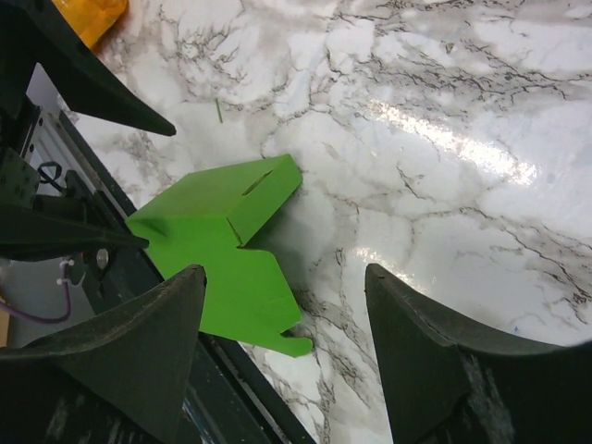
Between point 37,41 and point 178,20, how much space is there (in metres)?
0.251

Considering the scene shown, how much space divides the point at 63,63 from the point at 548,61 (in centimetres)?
26.9

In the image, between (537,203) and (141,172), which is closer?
(537,203)

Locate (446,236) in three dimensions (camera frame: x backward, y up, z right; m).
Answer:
(-0.217, -0.007, 0.088)

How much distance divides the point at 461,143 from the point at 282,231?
146 mm

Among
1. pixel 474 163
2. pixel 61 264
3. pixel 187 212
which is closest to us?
pixel 474 163

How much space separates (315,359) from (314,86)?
0.208 meters

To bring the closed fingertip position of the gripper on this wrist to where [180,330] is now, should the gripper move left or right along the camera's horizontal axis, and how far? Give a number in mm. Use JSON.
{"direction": "left", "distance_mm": 32}

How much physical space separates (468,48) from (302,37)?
0.440 feet

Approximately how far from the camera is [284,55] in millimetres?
305

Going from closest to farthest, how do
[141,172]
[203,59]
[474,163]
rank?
[474,163] → [203,59] → [141,172]

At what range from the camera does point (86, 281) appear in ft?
1.661

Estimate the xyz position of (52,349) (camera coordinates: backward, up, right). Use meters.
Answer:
(-0.067, -0.023, -0.046)

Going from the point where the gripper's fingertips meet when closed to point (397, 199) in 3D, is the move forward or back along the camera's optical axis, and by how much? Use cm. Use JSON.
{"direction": "forward", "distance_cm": 8.8}

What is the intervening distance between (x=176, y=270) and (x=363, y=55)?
0.726 feet

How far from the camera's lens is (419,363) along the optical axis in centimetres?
8.2

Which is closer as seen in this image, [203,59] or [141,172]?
[203,59]

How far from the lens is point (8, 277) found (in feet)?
2.386

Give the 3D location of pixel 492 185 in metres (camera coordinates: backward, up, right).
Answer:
(-0.203, 0.022, 0.109)

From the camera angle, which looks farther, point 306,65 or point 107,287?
point 107,287

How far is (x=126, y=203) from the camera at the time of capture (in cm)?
45.7

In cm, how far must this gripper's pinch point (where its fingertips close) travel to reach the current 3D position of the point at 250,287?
11.2

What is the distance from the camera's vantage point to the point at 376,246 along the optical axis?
0.244 meters

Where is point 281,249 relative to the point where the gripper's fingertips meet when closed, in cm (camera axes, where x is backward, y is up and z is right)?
(-14.5, -0.1, -0.8)

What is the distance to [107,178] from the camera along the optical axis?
1.618 ft

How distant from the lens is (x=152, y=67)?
43.6cm

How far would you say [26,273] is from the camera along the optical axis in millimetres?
662
